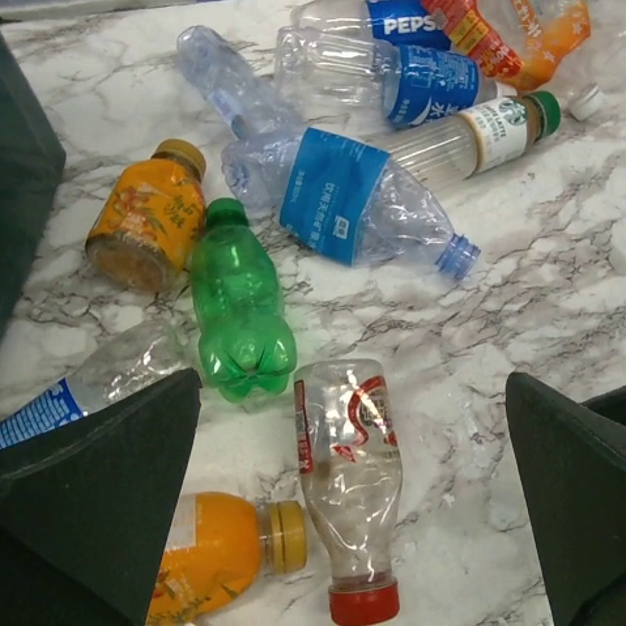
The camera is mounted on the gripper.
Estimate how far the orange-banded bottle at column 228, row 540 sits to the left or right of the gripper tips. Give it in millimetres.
left by 71 mm

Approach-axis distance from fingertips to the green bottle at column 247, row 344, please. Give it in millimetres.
approx. 101 mm

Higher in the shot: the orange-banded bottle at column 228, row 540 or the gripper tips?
the gripper tips

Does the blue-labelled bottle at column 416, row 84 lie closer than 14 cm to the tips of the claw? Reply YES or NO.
NO

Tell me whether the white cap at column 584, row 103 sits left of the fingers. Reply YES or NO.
NO

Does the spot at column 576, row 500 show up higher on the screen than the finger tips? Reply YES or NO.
NO

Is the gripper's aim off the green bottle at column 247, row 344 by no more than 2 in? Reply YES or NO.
NO

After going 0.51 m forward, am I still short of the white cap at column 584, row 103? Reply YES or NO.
NO

